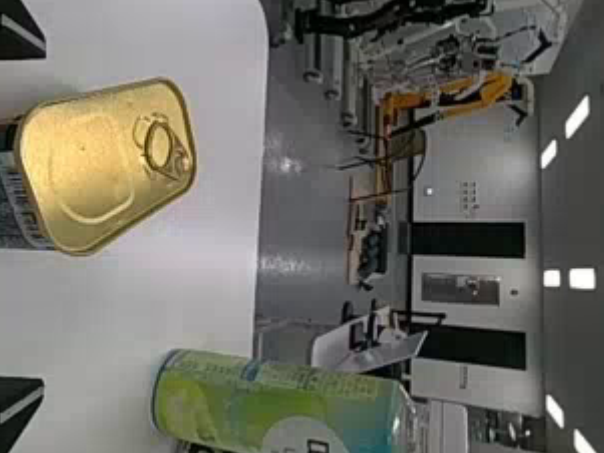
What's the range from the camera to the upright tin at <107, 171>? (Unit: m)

approx. 0.165m

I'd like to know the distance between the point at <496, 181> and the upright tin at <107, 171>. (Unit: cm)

approx. 742.9cm

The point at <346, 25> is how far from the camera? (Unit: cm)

approx. 270.3cm

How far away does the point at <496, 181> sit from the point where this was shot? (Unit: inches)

approx. 272.6in

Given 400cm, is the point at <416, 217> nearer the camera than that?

no

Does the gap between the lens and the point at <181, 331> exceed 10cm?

yes

